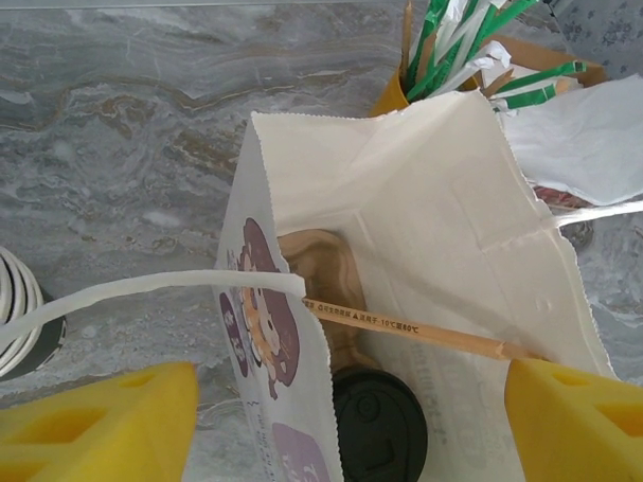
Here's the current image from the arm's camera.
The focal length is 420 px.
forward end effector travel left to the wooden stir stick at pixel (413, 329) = 5 inches.
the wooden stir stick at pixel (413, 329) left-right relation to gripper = Right.
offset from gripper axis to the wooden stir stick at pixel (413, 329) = The sideways and vertical offset from the gripper's axis to the wooden stir stick at pixel (413, 329) is 1 inch right and 3 inches down.
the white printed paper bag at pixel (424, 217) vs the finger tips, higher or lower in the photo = Higher.
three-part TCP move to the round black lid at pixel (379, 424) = Right by 1 inch, then down by 6 inches, then forward by 5 inches.
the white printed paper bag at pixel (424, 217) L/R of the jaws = Right.
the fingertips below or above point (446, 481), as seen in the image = Above.
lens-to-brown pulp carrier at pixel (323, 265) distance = 14 inches.
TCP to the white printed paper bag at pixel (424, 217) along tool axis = 6 inches.
